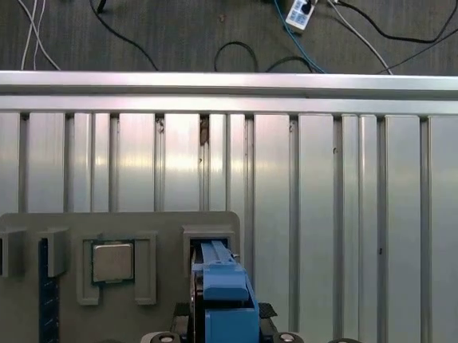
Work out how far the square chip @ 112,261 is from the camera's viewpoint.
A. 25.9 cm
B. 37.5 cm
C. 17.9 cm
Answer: A.
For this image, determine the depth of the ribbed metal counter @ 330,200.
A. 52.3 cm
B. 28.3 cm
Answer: B.
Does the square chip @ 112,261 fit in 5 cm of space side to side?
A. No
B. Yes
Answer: B.
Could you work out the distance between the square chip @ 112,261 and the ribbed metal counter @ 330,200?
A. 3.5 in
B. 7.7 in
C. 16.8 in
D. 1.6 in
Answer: B.
